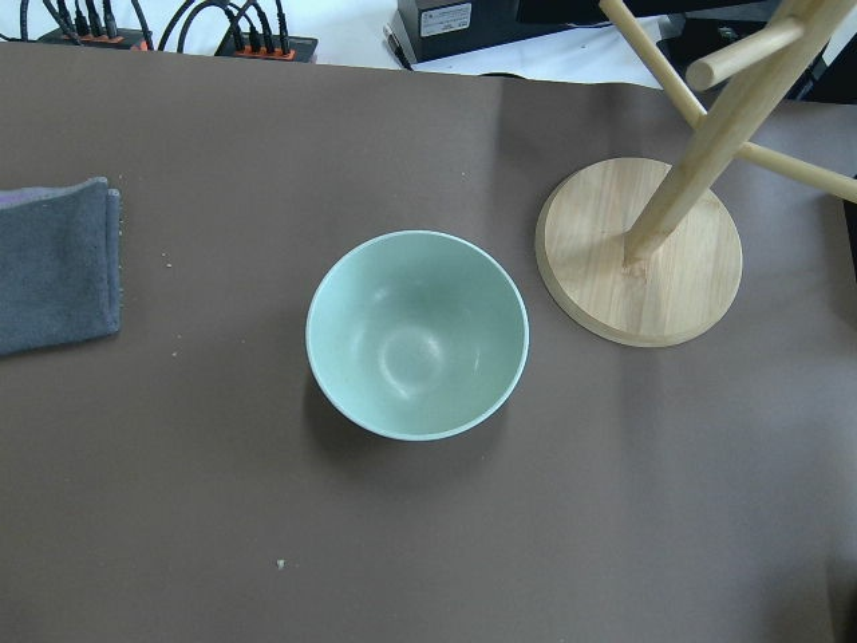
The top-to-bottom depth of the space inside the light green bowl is 47 mm.
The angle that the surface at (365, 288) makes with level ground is 59 deg.
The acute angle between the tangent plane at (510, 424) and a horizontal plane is 0 deg.
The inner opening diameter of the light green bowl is 123 mm.
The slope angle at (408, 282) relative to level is 52 deg.
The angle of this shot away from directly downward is 20 deg.
